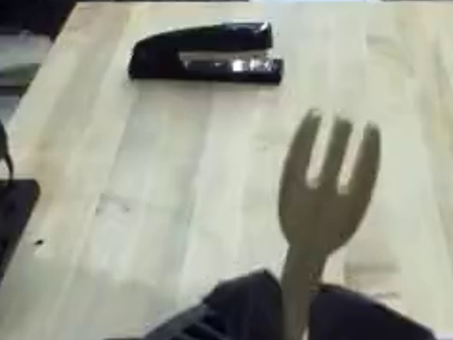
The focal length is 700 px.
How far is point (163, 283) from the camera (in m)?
0.580
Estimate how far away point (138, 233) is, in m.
0.625
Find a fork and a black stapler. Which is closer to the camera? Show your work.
Fork: pixel (323, 209), depth ≈ 19.7 cm
Black stapler: pixel (205, 52), depth ≈ 80.9 cm
Depths: 19.7 < 80.9
Closer: fork
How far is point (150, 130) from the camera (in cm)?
74.7
